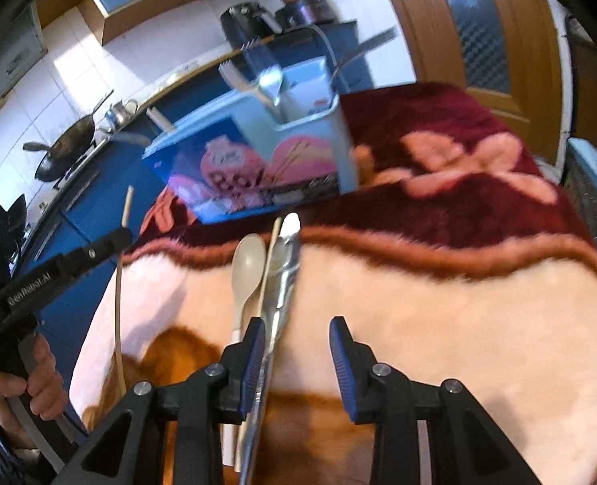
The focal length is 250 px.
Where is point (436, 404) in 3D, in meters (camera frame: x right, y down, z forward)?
(0.046, 0.053, 0.059)

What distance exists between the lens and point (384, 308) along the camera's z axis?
129 mm

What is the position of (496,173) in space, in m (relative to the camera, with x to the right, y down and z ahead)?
(0.168, -0.063, 0.153)

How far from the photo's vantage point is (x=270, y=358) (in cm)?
13.3

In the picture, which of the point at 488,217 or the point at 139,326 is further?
the point at 139,326

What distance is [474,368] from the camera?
8.6 centimetres

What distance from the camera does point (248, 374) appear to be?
78 mm

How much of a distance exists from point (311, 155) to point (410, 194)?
0.083 metres

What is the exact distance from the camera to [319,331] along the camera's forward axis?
136 millimetres

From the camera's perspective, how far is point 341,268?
158mm

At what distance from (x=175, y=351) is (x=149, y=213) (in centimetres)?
32.8

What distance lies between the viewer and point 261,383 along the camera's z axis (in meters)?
0.123

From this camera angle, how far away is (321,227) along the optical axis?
0.191 metres

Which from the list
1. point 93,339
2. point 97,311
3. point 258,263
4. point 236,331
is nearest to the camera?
point 236,331

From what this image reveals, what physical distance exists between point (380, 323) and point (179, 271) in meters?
0.200

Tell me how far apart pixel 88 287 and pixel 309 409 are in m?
0.824

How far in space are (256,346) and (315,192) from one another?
0.151 m

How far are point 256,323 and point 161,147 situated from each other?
0.562 ft

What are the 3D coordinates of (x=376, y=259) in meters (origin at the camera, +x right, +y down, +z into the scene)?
(0.050, 0.011, 0.152)

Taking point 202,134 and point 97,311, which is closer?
point 202,134

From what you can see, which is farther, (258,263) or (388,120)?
(388,120)

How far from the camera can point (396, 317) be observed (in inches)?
4.85

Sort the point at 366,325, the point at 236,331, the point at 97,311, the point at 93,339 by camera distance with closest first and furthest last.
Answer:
the point at 366,325, the point at 236,331, the point at 93,339, the point at 97,311
